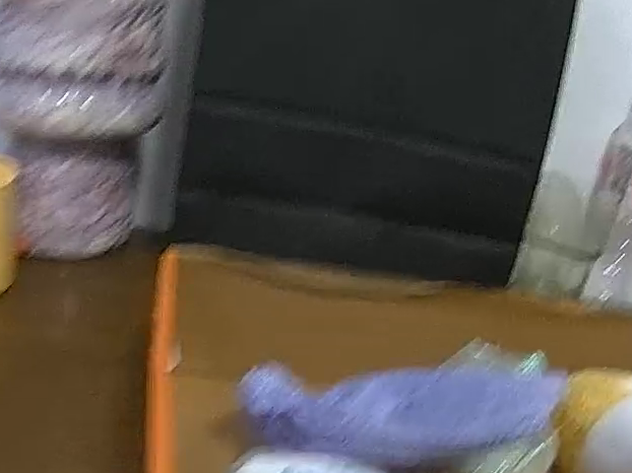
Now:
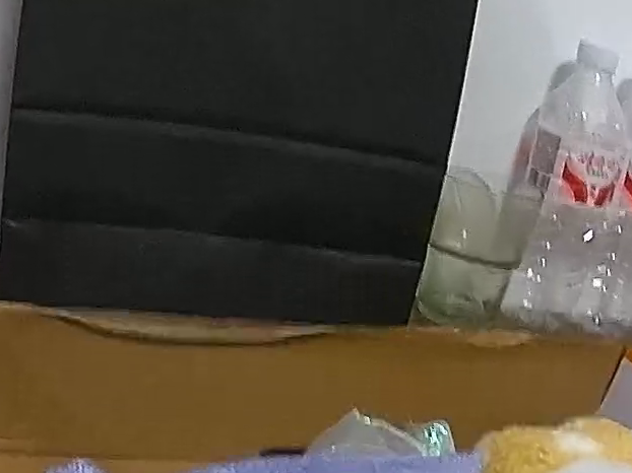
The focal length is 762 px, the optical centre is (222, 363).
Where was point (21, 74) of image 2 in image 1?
[200, 70]
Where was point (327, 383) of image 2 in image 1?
[444, 332]
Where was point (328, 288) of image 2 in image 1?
[440, 265]
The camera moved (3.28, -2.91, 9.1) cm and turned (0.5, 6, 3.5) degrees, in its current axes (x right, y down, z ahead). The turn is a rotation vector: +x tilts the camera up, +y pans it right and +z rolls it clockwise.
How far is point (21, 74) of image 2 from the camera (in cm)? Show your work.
Match in image 1: (200, 70)
Lens distortion: too large to triangulate
Estimated depth ~ 38.7 cm
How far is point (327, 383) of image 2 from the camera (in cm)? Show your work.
Match in image 1: (444, 332)
Lens distortion: too large to triangulate
Estimated depth ~ 33.8 cm
